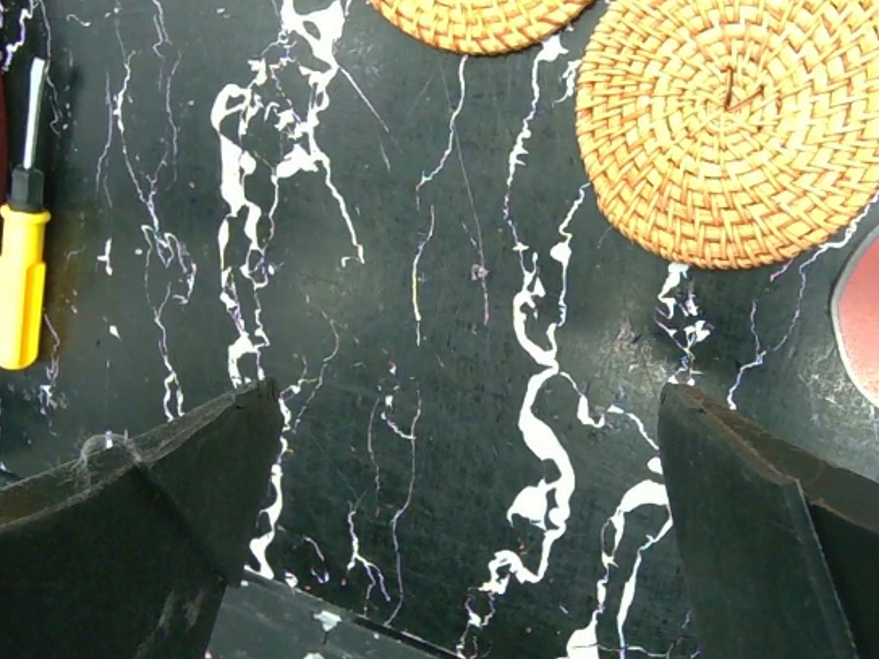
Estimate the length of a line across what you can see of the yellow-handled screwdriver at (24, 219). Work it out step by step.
Actual span ≈ 14.7 cm
Opposite edges: (12, 370), (37, 58)
Span in pixels = √((37 - 12)² + (370 - 58)²) = 313 px
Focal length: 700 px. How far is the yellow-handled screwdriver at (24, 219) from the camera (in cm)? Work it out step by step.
Depth = focal length × actual span / span in pixels = 700 × 14.7 / 313 = 32.9 cm
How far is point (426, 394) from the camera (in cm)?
27.5
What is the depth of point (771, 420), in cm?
23.2
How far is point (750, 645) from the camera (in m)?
0.096
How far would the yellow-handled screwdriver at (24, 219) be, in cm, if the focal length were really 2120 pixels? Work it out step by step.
Depth = focal length × actual span / span in pixels = 2120 × 14.7 / 313 = 99.6 cm
